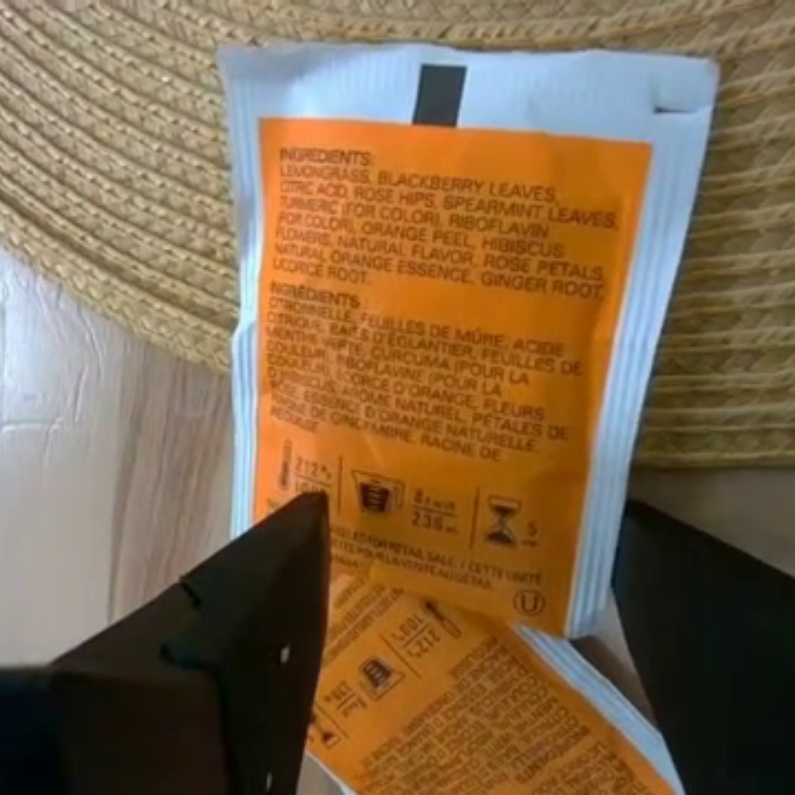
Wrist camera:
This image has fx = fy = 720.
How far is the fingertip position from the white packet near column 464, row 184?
around 0.051 m
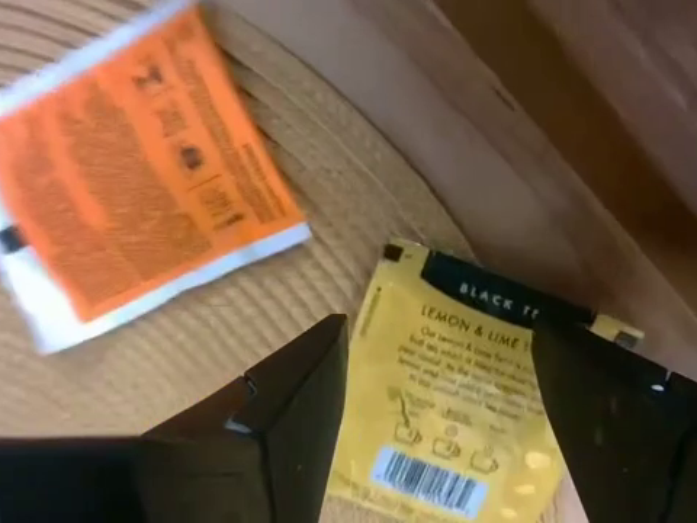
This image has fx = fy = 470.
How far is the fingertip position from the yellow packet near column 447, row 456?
around 0.039 m
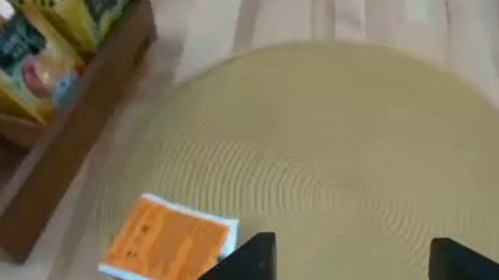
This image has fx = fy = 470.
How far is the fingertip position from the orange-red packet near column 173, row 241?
around 0.246 m
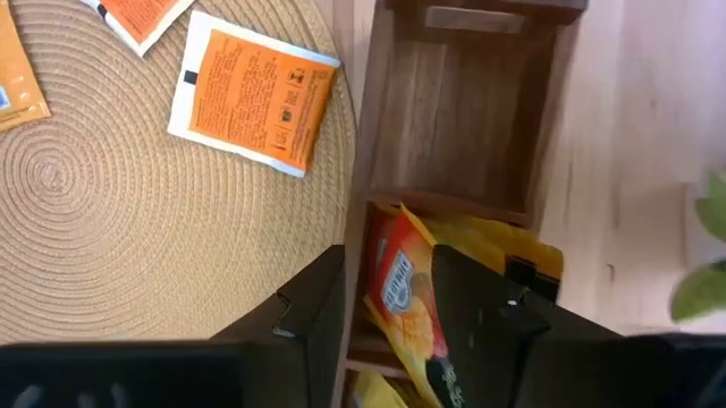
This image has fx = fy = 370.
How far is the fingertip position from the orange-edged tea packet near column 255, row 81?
around 0.134 m
